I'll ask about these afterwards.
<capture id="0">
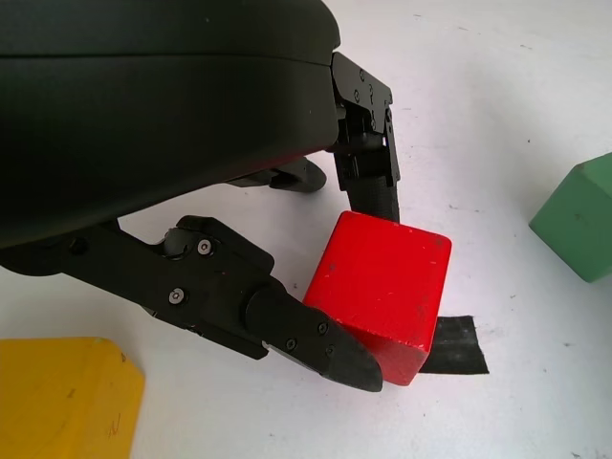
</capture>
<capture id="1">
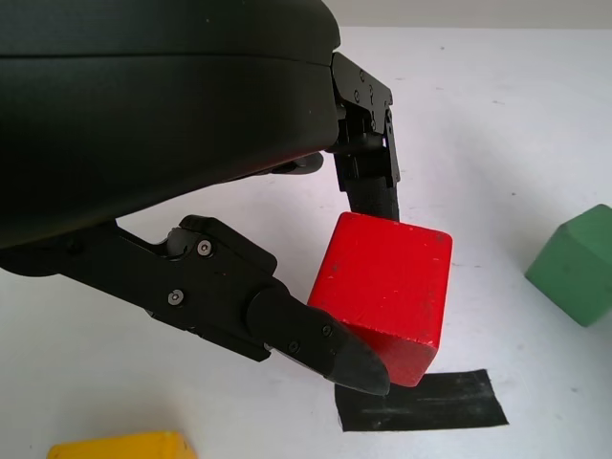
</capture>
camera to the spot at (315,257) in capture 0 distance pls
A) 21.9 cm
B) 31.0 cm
A
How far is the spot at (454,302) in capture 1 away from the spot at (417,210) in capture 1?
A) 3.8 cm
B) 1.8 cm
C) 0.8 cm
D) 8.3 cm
D
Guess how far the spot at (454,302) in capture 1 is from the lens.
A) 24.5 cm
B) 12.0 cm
A
